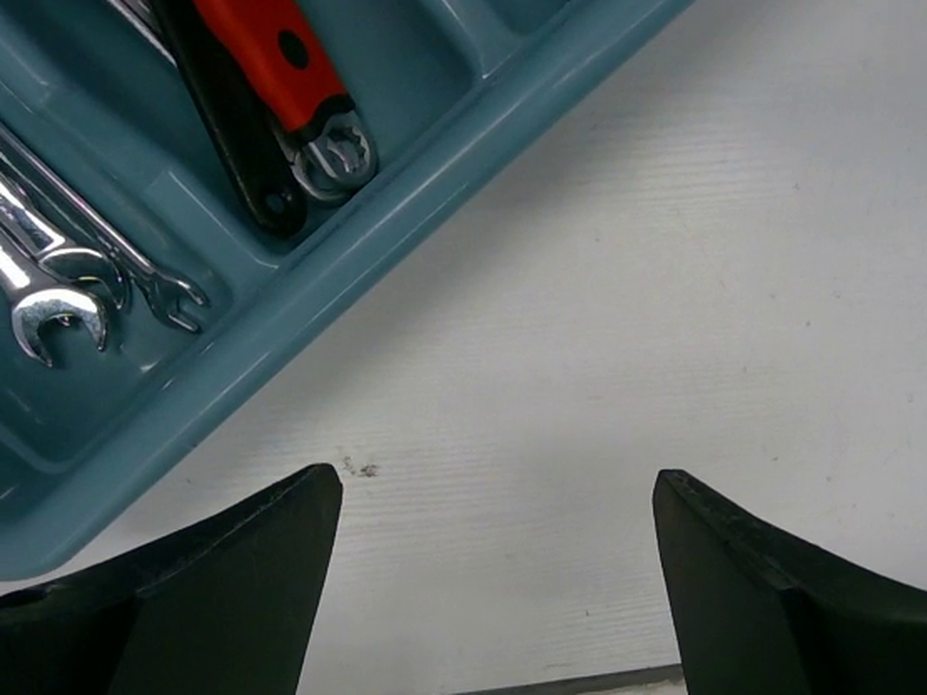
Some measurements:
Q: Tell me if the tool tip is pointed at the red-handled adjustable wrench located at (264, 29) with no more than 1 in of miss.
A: Nope.
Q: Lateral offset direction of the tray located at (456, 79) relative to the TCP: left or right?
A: left
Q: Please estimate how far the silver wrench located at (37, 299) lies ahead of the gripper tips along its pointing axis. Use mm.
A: 118
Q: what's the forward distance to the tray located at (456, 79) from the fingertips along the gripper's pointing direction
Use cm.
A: 16.8
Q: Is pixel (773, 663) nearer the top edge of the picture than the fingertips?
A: Nope.
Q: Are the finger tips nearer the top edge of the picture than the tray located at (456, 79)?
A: Nope.
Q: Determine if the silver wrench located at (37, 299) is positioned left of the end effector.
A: Yep.
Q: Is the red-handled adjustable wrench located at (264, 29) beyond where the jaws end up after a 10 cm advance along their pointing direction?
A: Yep.
